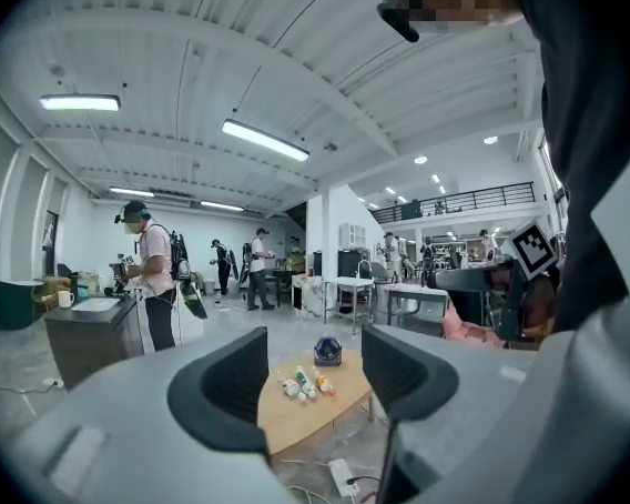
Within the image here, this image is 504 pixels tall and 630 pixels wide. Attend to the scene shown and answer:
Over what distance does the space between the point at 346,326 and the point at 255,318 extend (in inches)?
65.96

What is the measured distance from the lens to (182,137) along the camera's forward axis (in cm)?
185.0

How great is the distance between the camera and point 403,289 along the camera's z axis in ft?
6.09

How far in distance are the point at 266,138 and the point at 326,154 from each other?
1213 mm

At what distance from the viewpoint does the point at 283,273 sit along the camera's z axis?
154.85 inches

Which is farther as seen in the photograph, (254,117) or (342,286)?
(342,286)

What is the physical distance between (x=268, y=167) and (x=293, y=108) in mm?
1443

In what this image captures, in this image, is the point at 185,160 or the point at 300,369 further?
the point at 185,160

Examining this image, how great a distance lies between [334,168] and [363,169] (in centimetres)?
64.1

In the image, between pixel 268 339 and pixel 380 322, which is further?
pixel 380 322

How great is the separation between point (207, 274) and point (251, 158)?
3773 mm

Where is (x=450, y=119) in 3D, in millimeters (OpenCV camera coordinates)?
(1776, -1720, 1456)

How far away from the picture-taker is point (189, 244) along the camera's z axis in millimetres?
4278

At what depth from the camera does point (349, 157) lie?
2652 mm

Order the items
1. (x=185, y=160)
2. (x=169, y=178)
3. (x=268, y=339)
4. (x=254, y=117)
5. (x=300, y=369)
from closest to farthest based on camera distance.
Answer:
1. (x=300, y=369)
2. (x=254, y=117)
3. (x=268, y=339)
4. (x=185, y=160)
5. (x=169, y=178)

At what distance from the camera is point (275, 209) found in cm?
505.2

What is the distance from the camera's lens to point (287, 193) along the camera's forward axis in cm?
437.9

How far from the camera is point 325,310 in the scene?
2.88 m

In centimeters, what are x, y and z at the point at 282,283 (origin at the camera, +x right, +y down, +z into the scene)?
(-87.0, 84.6, 438.1)

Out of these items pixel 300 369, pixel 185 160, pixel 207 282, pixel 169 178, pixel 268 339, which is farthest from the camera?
pixel 207 282

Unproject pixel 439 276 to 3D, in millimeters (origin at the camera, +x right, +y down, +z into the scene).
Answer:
(167, 34, 194)

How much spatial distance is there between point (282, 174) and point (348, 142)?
144.7cm

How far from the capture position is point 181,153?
1985 millimetres
